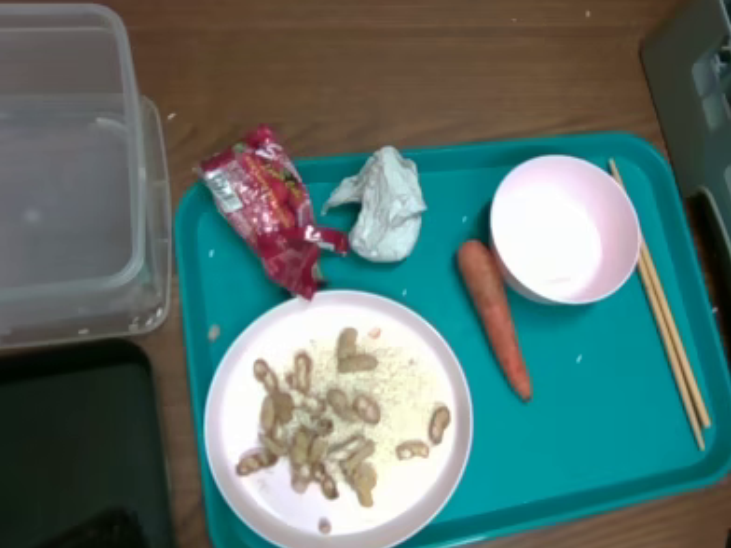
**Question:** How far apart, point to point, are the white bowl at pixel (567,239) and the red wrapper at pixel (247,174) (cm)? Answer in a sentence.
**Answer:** Measured in 3D, the distance from the white bowl at pixel (567,239) to the red wrapper at pixel (247,174) is 25 cm.

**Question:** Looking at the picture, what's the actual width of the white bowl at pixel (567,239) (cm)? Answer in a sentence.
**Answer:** The white bowl at pixel (567,239) has a width of 12 cm.

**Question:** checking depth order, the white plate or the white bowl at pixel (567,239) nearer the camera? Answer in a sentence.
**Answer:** Out of the white plate and the white bowl at pixel (567,239), closest to the camera is the white plate.

